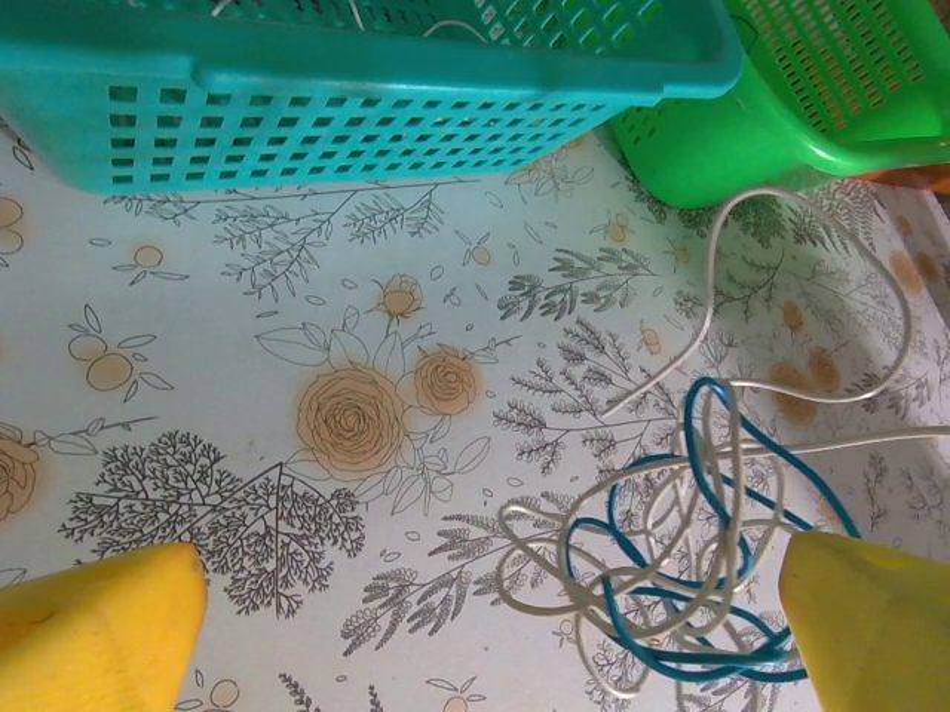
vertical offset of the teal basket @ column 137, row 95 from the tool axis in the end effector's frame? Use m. up: 0.068
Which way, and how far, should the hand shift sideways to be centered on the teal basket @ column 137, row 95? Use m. left: 0.083
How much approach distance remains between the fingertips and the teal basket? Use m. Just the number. 0.079
